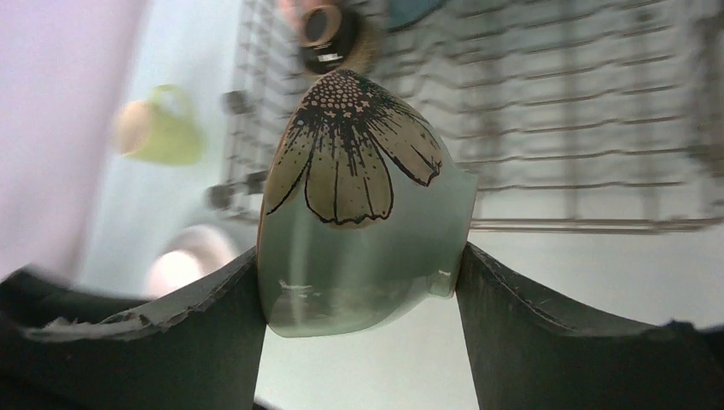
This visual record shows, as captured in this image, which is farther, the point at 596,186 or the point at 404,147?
the point at 596,186

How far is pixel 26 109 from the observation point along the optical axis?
0.626 meters

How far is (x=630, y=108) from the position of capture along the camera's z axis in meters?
0.334

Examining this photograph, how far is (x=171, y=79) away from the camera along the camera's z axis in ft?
2.156

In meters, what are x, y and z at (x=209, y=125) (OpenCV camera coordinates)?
(-0.251, -0.128, 0.590)

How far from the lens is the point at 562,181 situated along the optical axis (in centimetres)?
35.0

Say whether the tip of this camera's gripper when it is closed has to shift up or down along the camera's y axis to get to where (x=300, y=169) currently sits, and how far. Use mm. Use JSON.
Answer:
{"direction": "up", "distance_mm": 29}

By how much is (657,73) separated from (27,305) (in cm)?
58.1

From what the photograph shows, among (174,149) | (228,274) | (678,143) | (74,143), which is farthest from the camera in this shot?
(74,143)

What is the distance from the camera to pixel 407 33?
45.3 cm

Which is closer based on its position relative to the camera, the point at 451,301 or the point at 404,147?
the point at 404,147

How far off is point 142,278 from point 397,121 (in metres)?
0.630

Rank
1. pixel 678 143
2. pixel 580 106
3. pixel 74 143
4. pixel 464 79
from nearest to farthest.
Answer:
1. pixel 678 143
2. pixel 580 106
3. pixel 464 79
4. pixel 74 143

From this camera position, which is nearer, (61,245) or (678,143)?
(678,143)

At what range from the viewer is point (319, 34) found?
1.395ft

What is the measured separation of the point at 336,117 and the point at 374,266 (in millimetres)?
50

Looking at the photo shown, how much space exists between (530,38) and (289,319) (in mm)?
395

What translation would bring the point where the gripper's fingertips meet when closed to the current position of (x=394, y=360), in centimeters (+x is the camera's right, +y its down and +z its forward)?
(3.3, 15.1, 24.8)

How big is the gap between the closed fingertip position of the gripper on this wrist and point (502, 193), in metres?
0.266

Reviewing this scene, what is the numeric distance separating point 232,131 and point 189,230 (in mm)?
161

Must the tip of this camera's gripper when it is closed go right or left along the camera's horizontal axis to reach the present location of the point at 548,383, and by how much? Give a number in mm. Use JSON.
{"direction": "right", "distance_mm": 36}

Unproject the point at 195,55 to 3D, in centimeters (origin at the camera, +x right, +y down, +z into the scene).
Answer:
(-29.6, -26.3, 63.7)

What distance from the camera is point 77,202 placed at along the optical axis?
708 millimetres

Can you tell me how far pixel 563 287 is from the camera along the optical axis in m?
0.339

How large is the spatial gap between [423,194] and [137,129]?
559 millimetres

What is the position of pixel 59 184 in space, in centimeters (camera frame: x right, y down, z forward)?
(-57.2, -3.9, 67.9)

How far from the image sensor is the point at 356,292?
11.8 cm
